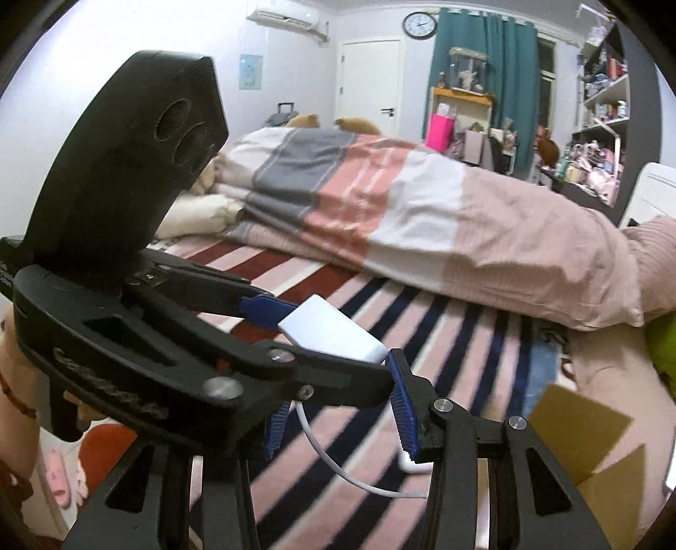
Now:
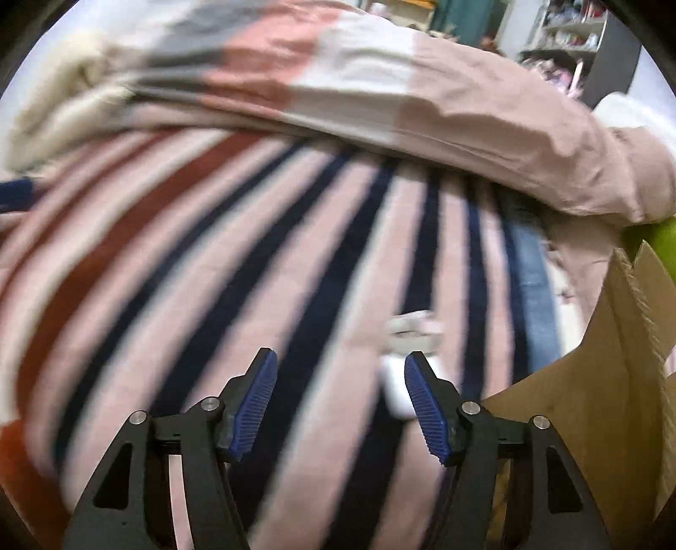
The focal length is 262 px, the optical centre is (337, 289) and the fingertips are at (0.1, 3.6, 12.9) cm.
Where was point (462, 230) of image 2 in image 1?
[482, 357]
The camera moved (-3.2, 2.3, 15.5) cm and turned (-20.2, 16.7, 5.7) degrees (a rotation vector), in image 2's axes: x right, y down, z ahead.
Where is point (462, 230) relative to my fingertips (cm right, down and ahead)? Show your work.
In image 1: (482, 357)
Lens distortion: too large to triangulate
Depth by eye ≈ 30.0 cm
Right of the camera ≈ 16.0 cm
Down from the camera ≈ -7.5 cm
Offset = (right, down, depth) − fingertips = (16.0, -7.5, 30.0) − (0.1, 3.6, 12.9) = (15.9, -11.1, 17.1) cm
Between the fingers? no
